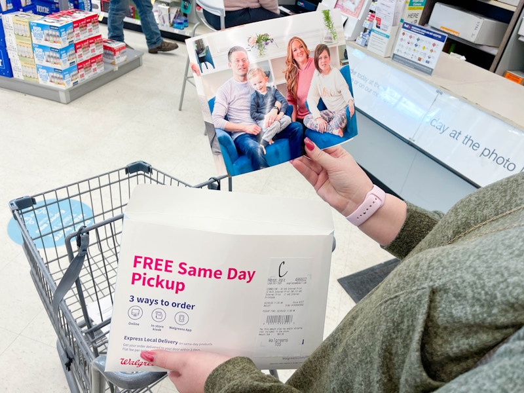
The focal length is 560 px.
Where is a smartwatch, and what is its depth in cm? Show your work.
Pixel: (368, 206)
Edges: (352, 223), (383, 190)
Size in pixels = sqrt((383 - 352)^2 + (223 - 190)^2) = 45 px
Actual size: about 7.4 cm
Depth = focal length * actual size / size in pixels = 560 * 7.4 / 45 = 92.1 cm
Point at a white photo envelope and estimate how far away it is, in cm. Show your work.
Pixel: (219, 277)
Edges: (117, 285), (327, 267)
Size in pixels = sqrt((327 - 117)^2 + (285 - 267)^2) = 211 px
Actual size: about 26.1 cm
Depth = focal length * actual size / size in pixels = 560 * 26.1 / 211 = 69.3 cm
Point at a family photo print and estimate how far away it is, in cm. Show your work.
Pixel: (274, 89)
Edges: (205, 124), (344, 52)
Size in pixels = sqrt((344 - 205)^2 + (124 - 52)^2) = 157 px
Actual size: about 24.8 cm
Depth = focal length * actual size / size in pixels = 560 * 24.8 / 157 = 88.5 cm
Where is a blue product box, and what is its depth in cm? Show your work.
Pixel: (54, 56)
Edges: (33, 52), (76, 58)
Size in pixels = sqrt((76 - 33)^2 + (58 - 52)^2) = 43 px
Actual size: about 17.3 cm
Depth = focal length * actual size / size in pixels = 560 * 17.3 / 43 = 225.3 cm
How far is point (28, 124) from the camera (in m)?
2.106
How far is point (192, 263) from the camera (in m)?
0.670
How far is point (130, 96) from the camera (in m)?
2.493
